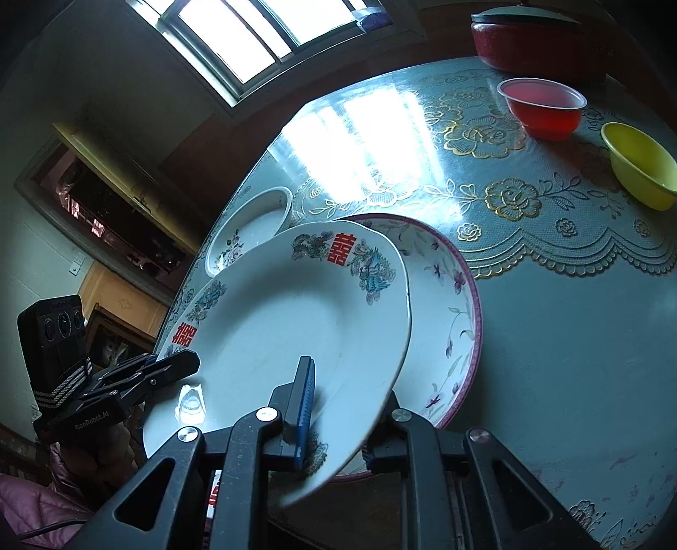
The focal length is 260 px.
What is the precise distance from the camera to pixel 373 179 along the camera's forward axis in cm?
28.9

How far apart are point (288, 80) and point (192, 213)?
1.72 meters

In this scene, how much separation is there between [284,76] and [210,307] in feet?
5.16

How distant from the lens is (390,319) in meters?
0.10

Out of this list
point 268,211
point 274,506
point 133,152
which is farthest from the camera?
point 133,152

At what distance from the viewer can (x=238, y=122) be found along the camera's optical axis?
1.44 metres

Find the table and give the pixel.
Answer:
[571,338]

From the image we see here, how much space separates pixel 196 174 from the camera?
6.374 feet

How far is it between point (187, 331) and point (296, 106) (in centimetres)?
160.6

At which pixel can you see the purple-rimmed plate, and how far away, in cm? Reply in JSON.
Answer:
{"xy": [448, 305], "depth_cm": 15.8}

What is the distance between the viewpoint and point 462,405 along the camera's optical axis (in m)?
0.13

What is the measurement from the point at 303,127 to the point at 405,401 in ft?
2.14

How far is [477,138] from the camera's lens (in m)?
0.24

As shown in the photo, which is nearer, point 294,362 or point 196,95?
point 294,362

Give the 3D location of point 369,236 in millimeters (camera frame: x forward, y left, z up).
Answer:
(143, -20, 33)

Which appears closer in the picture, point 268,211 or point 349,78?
point 268,211

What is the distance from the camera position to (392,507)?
11.8cm

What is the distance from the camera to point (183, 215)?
2.11 metres

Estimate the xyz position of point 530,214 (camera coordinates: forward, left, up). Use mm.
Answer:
(164, -166, 68)
